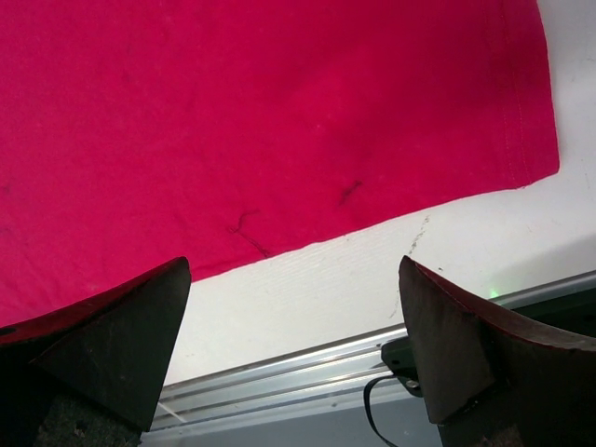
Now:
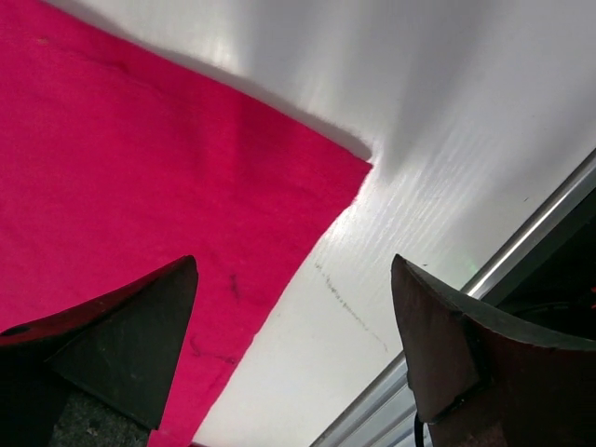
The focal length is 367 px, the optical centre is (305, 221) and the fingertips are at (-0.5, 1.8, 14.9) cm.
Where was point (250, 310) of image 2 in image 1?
[340, 219]
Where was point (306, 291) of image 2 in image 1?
[395, 231]
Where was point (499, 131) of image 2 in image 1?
out of view
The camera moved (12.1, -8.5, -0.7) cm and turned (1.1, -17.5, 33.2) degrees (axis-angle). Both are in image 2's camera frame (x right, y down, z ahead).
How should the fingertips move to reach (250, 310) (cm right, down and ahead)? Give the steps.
Match in image 1: (340, 219)
Lens distortion: small
Without the rotation = (340, 219) rotated by (-1.1, 17.5, -33.2) degrees = (448, 172)
Shift in x = 448 - 250 = 198 px
Pixels from centre = 448 - 305 = 143 px
Depth = (focal length × move right - pixels from centre × move ahead) / shift = (367 × 12.1 - 143 × (-0.7)) / 198 = (4440.7 - (-100.1)) / 198 = 4540.8 / 198 = 22.9 cm
Right of the camera = (x - centre x) × depth / focal length = (250 - 305) × 22.9 / 367 = -3.4 cm
Down from the camera = (y - centre y) × depth / focal length = (310 - 221) × 22.9 / 367 = 5.6 cm
Offset = (right, down, depth) - fingertips = (-3.4, 5.6, 22.9) - (-0.5, 1.8, 14.9) = (-2.9, 3.8, 8.0) cm
If I closed now, would that point be between the fingertips? no
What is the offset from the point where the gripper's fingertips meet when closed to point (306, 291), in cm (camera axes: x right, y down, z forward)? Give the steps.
Match in image 1: (395, 231)
Lens distortion: small
Without the rotation = (395, 231) rotated by (-1.1, 17.5, -33.2) degrees = (512, 147)
Shift in x = 512 - 306 = 206 px
Pixels from centre = 512 - 305 = 207 px
Depth = (focal length × move right - pixels from centre × move ahead) / shift = (367 × 12.1 - 207 × (-0.7)) / 206 = (4440.7 - (-144.9)) / 206 = 4585.6 / 206 = 22.3 cm
Right of the camera = (x - centre x) × depth / focal length = (306 - 305) × 22.3 / 367 = 0.1 cm
Down from the camera = (y - centre y) × depth / focal length = (291 - 221) × 22.3 / 367 = 4.3 cm
Offset = (right, down, depth) - fingertips = (0.1, 4.3, 22.3) - (-0.5, 1.8, 14.9) = (0.6, 2.5, 7.4) cm
If I closed now, would that point be between the fingertips? no
